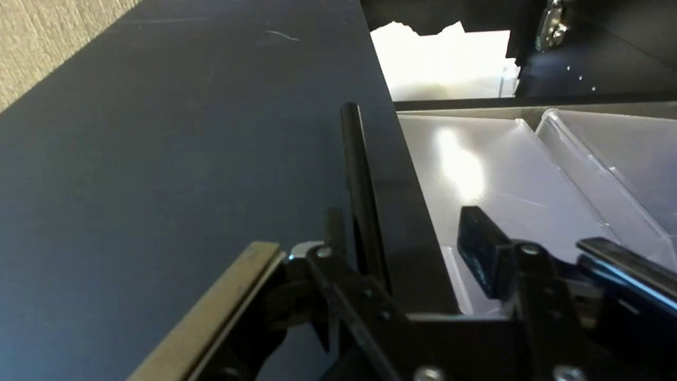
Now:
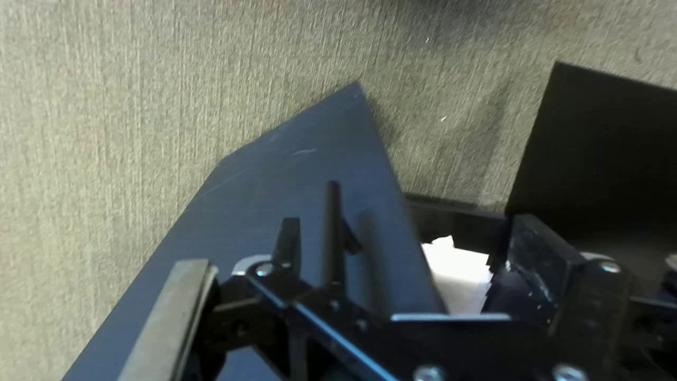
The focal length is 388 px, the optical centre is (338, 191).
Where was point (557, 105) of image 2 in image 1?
out of view
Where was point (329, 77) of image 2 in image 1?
out of view
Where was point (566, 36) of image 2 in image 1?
out of view
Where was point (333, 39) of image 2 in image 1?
out of view
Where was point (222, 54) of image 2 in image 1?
out of view
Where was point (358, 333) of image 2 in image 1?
on the gripper
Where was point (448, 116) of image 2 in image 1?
out of view
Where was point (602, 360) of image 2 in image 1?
on the gripper
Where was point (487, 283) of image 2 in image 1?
[516, 78]
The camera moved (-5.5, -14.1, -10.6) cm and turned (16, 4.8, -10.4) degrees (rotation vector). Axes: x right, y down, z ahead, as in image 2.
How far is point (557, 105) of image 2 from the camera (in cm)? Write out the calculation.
Match in image 1: out of view, so can't triangulate
Depth ≈ 66.3 cm
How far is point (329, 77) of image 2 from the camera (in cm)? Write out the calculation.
Match in image 1: out of view, so can't triangulate
Depth ≈ 79.3 cm
